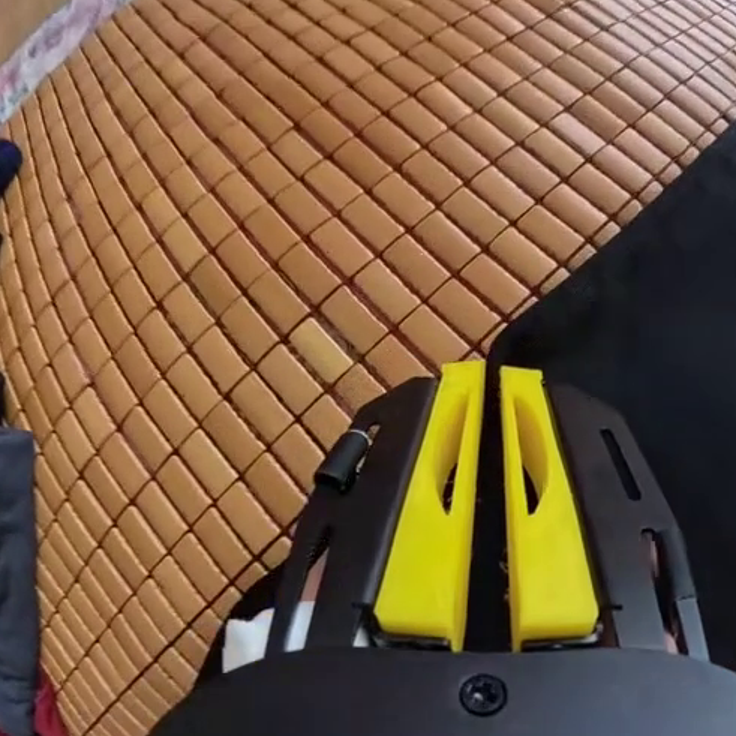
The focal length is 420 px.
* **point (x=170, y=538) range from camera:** 0.271 meters
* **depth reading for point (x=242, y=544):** 0.260 meters
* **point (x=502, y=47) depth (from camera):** 0.283 meters
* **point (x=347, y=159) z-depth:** 0.289 meters
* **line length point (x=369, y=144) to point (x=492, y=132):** 0.090 meters
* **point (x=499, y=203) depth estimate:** 0.263 meters
